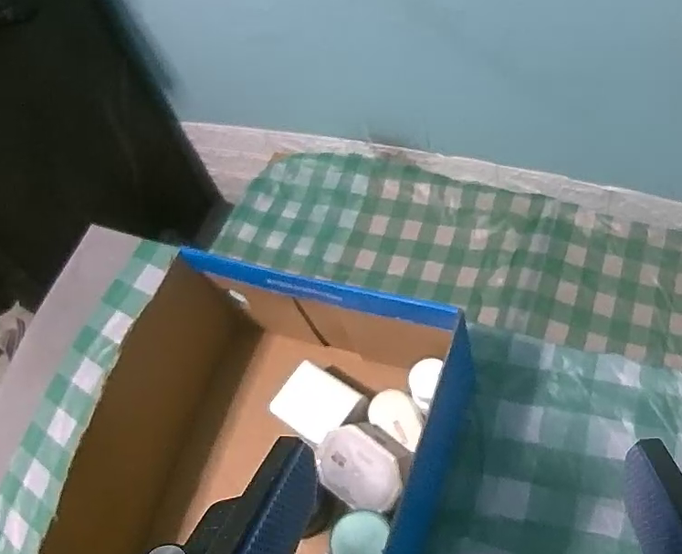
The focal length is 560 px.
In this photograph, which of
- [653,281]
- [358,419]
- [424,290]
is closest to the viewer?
[358,419]

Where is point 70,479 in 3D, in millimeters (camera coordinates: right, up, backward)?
(-192, -131, -337)

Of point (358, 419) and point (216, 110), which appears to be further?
point (216, 110)

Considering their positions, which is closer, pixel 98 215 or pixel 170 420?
pixel 170 420

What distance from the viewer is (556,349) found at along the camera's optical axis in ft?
1.314

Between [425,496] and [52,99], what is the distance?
93.2 centimetres

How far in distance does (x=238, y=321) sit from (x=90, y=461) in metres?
0.185

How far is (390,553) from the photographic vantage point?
26.6cm

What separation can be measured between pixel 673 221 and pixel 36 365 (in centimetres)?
89.9

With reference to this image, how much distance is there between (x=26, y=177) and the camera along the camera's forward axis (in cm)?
88.9

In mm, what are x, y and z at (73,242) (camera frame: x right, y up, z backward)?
(-537, 73, -1029)

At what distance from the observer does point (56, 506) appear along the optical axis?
32.5cm

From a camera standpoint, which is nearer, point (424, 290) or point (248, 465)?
point (248, 465)

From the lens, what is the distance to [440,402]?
0.313 meters

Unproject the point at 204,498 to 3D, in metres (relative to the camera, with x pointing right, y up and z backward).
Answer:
(-0.115, -0.171, -0.416)

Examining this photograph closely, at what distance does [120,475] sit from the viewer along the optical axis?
0.382m

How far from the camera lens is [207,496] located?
0.416m

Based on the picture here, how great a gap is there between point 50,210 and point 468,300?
77.5cm

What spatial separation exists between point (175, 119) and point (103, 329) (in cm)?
76.6

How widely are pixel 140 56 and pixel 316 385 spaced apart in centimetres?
93.3

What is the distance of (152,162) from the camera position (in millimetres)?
1163

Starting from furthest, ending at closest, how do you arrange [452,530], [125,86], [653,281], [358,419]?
[125,86], [653,281], [358,419], [452,530]

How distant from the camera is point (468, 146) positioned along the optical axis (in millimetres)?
883
